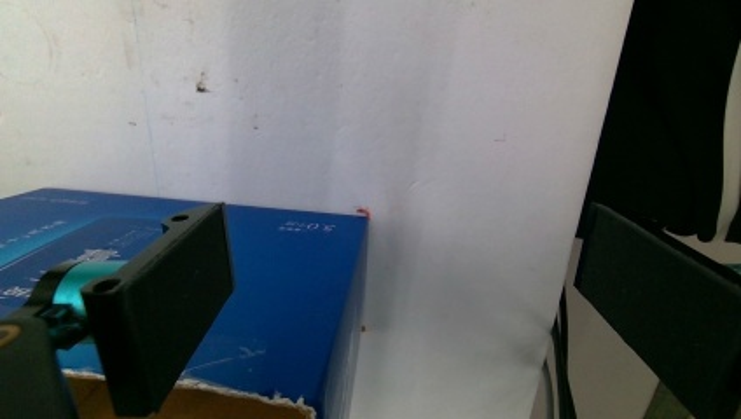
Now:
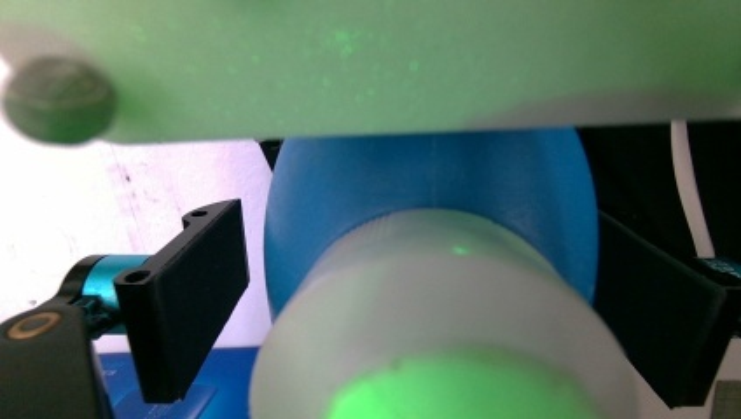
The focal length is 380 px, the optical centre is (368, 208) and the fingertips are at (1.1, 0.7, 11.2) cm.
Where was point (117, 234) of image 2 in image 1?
[112, 42]
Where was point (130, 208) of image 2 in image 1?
[131, 11]
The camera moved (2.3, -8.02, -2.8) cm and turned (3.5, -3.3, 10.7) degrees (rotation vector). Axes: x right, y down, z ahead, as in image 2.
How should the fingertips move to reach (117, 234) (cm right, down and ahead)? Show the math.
Match in image 1: (112, 42)
Lens distortion: small
Without the rotation = (112, 42) rotated by (-3.5, 3.3, -10.7) degrees = (125, 119)
Disparity in y = 119 − 234 = -115 px
Pixels from centre = 119 − 208 = -89 px
Depth = (focal length × move down − pixels from centre × move ahead) ÷ disparity = (380 × (-8.02) − (-89) × (-2.8)) ÷ (-115) = (-3047.6 − 249.2) ÷ (-115) = -3296.8 ÷ (-115) = 28.7 cm
Right of the camera ≈ -19.2 cm
Down from the camera ≈ 2.0 cm
Offset = (right, down, depth) − fingertips = (-19.2, 2.0, 28.7) − (1.1, 0.7, 11.2) = (-20.3, 1.3, 17.5) cm
Would closing now pinch that exact spot? no
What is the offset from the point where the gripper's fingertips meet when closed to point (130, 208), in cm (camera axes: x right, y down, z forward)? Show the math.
Match in image 1: (131, 11)
Lens distortion: small
Without the rotation = (131, 11) rotated by (-3.5, 3.3, -10.7) degrees = (138, 88)
Disparity in y = 88 − 208 = -120 px
Pixels from centre = 88 − 208 = -120 px
Depth = (focal length × move down − pixels from centre × move ahead) ÷ disparity = (380 × (-8.02) − (-120) × (-2.8)) ÷ (-120) = (-3047.6 − 336) ÷ (-120) = -3383.6 ÷ (-120) = 28.2 cm
Right of the camera ≈ -17.9 cm
Down from the camera ≈ 0.0 cm
Offset = (right, down, depth) − fingertips = (-17.9, 0.0, 28.2) − (1.1, 0.7, 11.2) = (-19.0, -0.7, 17.0) cm
Would closing now pinch that exact spot? no
